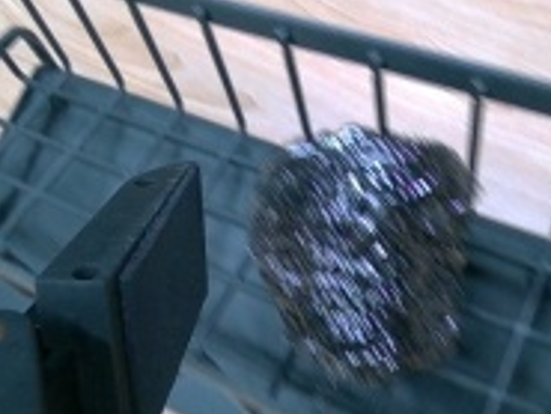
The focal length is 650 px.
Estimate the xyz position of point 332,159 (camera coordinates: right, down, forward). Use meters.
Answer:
(0.013, -0.010, 0.141)

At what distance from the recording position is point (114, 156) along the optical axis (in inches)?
9.64

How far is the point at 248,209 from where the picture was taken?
0.23 meters

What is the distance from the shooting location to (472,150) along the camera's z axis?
0.17 metres

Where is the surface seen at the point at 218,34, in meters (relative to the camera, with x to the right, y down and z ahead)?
(-0.027, -0.085, 0.322)

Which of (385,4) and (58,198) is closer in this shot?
(58,198)

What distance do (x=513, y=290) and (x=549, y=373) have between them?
25 mm

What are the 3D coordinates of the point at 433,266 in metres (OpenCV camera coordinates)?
(0.035, 0.013, 0.142)

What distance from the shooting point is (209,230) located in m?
0.23

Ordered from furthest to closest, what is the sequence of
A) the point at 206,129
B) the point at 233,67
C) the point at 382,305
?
the point at 233,67, the point at 206,129, the point at 382,305

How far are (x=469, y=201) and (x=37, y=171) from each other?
169mm

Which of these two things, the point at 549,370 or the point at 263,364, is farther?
the point at 263,364

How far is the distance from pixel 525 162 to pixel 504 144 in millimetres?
12

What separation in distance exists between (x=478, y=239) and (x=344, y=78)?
12.3 cm

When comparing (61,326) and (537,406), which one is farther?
(537,406)

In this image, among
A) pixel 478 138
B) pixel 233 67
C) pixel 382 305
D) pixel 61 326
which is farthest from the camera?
pixel 233 67

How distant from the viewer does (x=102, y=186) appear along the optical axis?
242mm

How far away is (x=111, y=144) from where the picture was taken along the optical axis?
0.25 meters

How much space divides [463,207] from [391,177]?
0.02 metres

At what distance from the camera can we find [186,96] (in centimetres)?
30.3

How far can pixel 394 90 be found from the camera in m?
0.28

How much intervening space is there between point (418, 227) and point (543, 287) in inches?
2.55

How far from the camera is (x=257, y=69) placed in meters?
0.30
